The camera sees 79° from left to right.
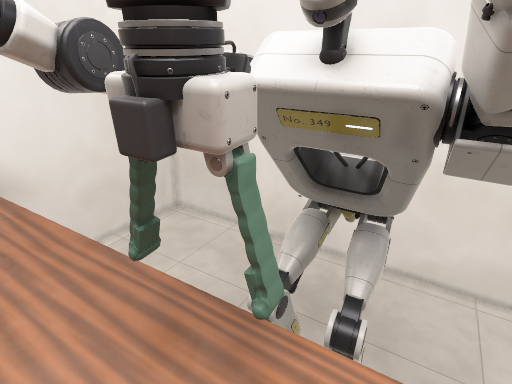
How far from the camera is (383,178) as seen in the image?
0.777 metres

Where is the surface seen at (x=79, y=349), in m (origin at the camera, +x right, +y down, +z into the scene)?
(-0.157, 0.140, 0.277)

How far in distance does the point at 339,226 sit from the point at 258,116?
134.4 cm

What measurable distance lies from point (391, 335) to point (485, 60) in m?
1.312

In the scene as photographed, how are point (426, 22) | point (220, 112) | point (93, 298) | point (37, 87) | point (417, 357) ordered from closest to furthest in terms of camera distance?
1. point (220, 112)
2. point (93, 298)
3. point (417, 357)
4. point (426, 22)
5. point (37, 87)

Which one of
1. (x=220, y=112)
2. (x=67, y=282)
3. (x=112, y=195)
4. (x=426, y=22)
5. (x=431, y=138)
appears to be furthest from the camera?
(x=112, y=195)

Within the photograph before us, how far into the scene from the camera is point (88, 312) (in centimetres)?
31.9

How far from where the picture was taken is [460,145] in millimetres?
502

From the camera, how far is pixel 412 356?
1.279 meters

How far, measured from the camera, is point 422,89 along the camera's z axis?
0.491 metres

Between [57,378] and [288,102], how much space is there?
55.0 centimetres

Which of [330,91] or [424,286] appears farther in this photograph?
[424,286]

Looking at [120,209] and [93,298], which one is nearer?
[93,298]

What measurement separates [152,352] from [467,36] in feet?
1.741

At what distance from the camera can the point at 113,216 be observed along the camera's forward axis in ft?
6.850

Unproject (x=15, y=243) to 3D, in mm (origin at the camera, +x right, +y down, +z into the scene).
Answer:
(-334, 72, 434)

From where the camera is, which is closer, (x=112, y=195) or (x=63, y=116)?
(x=63, y=116)

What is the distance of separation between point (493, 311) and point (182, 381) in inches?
72.21

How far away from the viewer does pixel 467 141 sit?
0.498 metres

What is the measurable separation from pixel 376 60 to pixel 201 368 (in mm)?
538

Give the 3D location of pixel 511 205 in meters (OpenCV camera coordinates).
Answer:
(1.169, 0.062, 1.427)

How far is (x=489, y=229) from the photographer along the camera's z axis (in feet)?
4.924

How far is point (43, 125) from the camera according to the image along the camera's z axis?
5.253 ft
